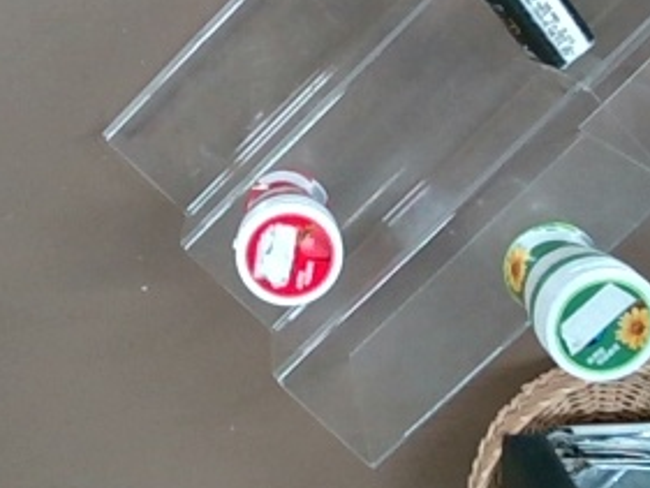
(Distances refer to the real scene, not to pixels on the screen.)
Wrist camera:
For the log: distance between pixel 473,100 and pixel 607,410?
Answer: 8.9 inches
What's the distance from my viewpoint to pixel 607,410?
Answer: 25.1 inches
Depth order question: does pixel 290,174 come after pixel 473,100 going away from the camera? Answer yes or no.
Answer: No
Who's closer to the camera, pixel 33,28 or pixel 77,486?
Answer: Pixel 33,28
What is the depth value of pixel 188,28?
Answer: 22.7 inches
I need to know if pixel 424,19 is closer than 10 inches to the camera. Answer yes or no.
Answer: No
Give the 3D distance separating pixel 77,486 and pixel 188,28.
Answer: 12.9 inches
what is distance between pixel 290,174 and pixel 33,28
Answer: 8.3 inches
